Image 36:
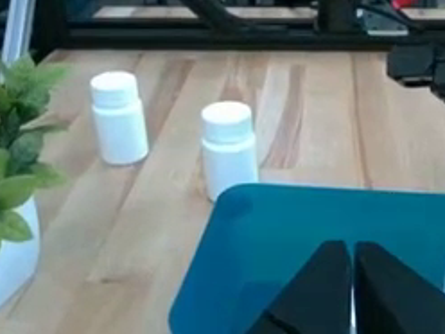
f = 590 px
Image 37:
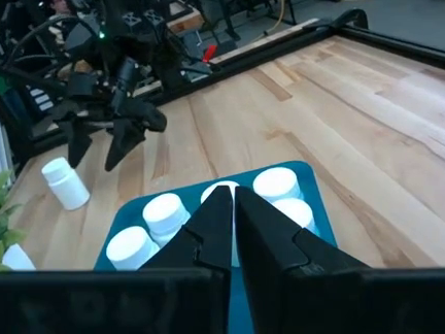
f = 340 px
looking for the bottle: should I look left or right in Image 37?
Left.

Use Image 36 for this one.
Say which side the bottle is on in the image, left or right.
Left.

